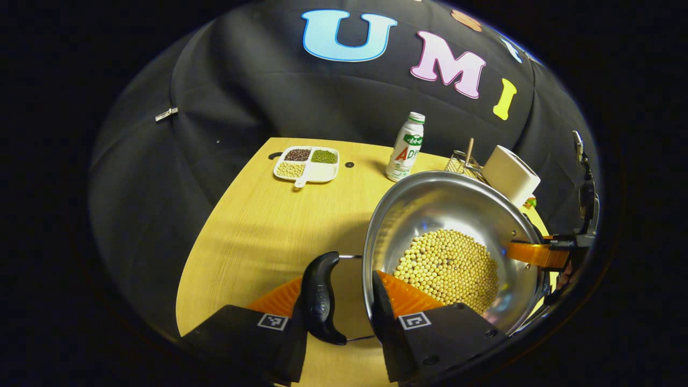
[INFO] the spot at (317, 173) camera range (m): 0.410
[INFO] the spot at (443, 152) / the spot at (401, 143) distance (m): 0.475
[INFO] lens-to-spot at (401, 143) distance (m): 0.375
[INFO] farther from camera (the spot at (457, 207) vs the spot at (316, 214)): spot at (316, 214)
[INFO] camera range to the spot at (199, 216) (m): 0.542
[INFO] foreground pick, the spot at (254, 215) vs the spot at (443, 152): spot at (254, 215)
